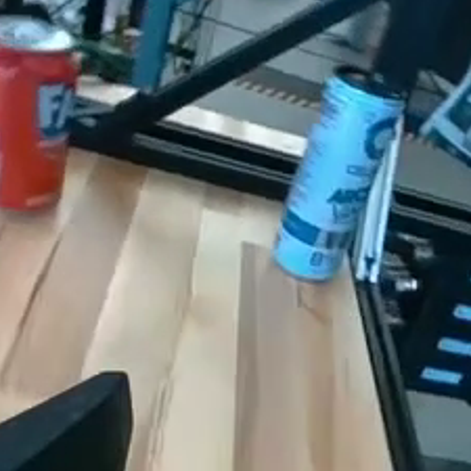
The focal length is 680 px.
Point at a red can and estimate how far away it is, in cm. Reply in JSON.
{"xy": [19, 107], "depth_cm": 43.9}
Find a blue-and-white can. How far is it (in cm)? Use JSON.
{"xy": [338, 174], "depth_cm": 49.3}
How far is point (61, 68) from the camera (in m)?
0.44
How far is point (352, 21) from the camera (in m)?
0.56
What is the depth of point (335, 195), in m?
0.50
